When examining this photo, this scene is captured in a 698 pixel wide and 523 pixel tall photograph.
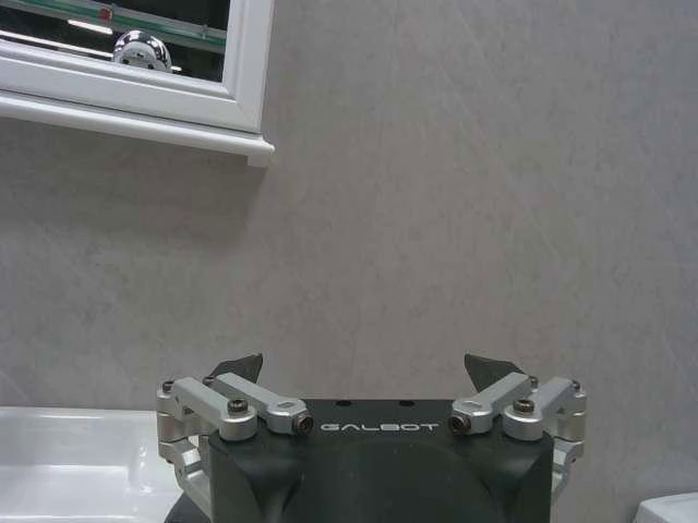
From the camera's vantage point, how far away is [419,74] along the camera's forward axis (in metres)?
0.646

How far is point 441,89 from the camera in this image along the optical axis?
65.6 cm

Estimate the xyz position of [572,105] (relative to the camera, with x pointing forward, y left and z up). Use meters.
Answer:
(0.703, -0.384, 0.265)

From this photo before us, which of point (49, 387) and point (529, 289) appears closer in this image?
point (49, 387)

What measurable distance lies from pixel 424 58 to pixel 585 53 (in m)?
0.286

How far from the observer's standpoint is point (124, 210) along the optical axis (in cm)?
57.3

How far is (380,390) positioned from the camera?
689 mm

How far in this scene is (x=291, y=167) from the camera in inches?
24.34

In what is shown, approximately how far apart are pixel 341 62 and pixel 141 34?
0.266m

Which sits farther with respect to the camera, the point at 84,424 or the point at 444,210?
the point at 444,210

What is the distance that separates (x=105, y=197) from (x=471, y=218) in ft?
1.763

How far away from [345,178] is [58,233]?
1.301ft

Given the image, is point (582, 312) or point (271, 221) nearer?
point (271, 221)

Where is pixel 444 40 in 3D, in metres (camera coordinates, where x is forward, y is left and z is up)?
(0.650, -0.158, 0.344)

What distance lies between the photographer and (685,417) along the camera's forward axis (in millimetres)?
793

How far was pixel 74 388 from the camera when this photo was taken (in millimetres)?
580

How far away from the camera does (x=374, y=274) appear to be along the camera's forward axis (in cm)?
66.1

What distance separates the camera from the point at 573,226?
0.720 m

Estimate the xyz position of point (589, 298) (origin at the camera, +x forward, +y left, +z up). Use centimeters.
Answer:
(73.5, -43.2, -6.0)

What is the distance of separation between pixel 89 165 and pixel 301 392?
0.439 m

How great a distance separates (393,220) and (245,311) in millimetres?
260
